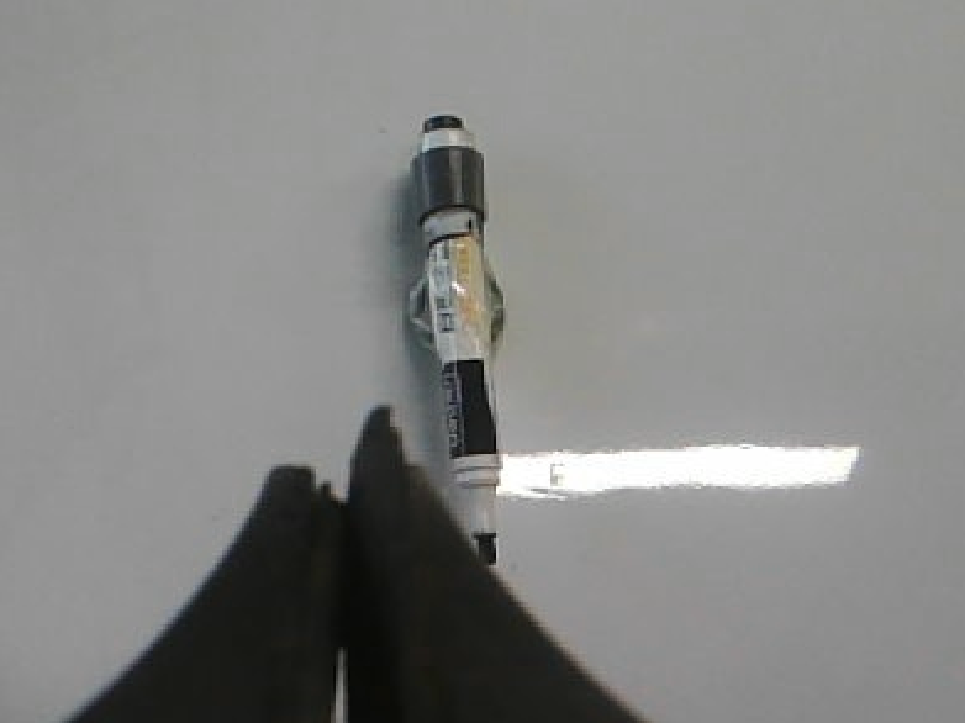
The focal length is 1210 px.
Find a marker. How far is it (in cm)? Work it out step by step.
Pixel: (457, 304)
Edge pixels: (456, 117), (456, 492)
Size in pixels = 492 - 117 = 375 px
Physical size ≈ 11.7 cm
Distance from the camera = focal length * physical size / size in pixels = 1210 * 11.7 / 375 = 37.8 cm
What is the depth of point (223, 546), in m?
0.371
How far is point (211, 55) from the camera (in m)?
0.411
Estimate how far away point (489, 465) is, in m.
0.349
